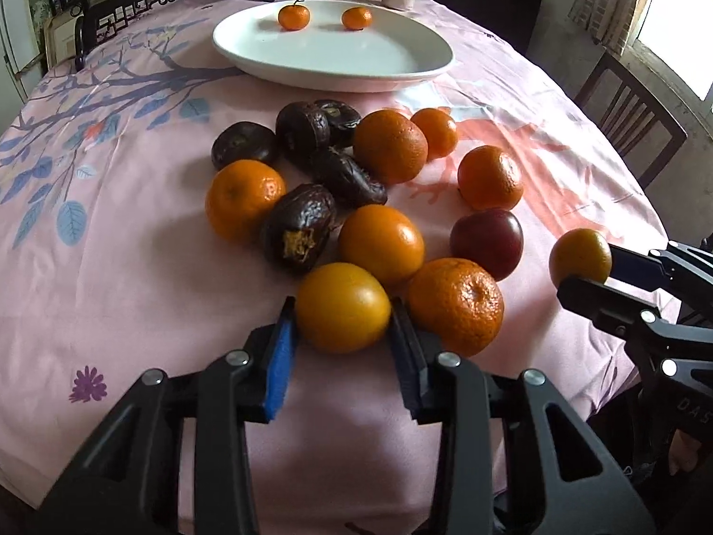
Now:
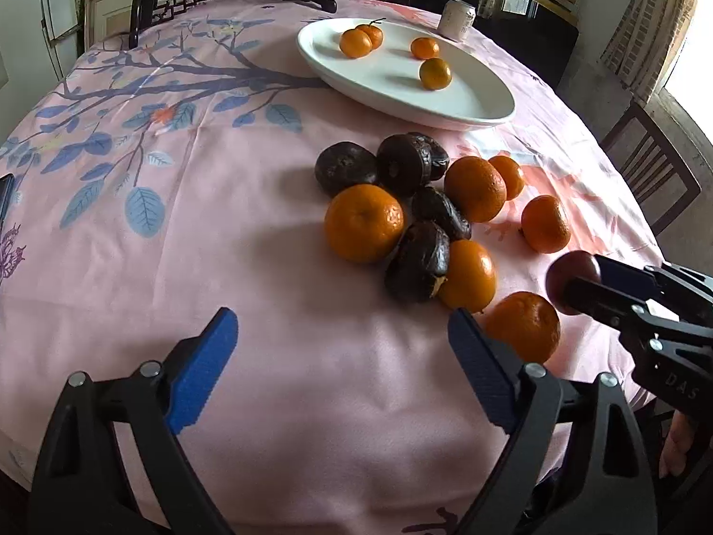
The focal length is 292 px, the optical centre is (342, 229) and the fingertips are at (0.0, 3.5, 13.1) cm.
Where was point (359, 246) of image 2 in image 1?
[231, 224]
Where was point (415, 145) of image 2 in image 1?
[304, 110]
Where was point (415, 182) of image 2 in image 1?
[312, 149]
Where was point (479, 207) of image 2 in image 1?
[390, 164]
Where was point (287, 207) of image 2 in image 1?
[187, 197]
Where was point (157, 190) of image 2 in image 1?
[82, 201]
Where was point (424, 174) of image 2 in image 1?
[319, 140]
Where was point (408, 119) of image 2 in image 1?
[324, 89]
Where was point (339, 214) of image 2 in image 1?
[212, 195]
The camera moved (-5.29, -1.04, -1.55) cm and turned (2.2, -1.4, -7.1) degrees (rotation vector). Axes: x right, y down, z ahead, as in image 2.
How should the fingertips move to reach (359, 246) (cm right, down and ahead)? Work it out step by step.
Match in image 1: (231, 224)
Lens distortion: small
With the camera's turn undone = (231, 224) rotated by (-2.2, 1.4, 7.1) degrees = (240, 222)
Disparity in x = 240 − 359 = -119 px
Pixels from centre = 240 − 342 = -102 px
Depth = (focal length × move right − pixels from centre × move ahead) / disparity = (292 × (-5.29) − (-102) × (-1.55)) / (-119) = (-1544.68 − 158.1) / (-119) = -1702.78 / (-119) = 14.3 cm
Right of the camera = (x − centre x) × depth / focal length = (359 − 342) × 14.3 / 292 = 0.8 cm
Down from the camera = (y − centre y) × depth / focal length = (246 − 229) × 14.3 / 292 = 0.8 cm
From the fingertips = (right, down, depth) − fingertips = (0.8, 0.8, 14.3) − (0.0, 3.5, 13.1) = (0.8, -2.7, 1.2) cm
Would the fingertips close on that exact spot? no
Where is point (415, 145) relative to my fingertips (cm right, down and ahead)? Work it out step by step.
Match in image 1: (304, 110)
Lens distortion: small
With the camera's turn undone = (304, 110) rotated by (-2.2, 1.4, 7.1) degrees = (326, 120)
Disparity in x = 326 − 415 = -89 px
Pixels from centre = 326 − 342 = -16 px
Depth = (focal length × move right − pixels from centre × move ahead) / disparity = (292 × (-5.29) − (-16) × (-1.55)) / (-89) = (-1544.68 − 24.8) / (-89) = -1569.48 / (-89) = 17.6 cm
Right of the camera ≈ 4.6 cm
Down from the camera ≈ -5.3 cm
From the fingertips = (right, down, depth) − fingertips = (4.6, -5.3, 17.6) − (0.0, 3.5, 13.1) = (4.6, -8.8, 4.5) cm
Would the fingertips close on that exact spot? no
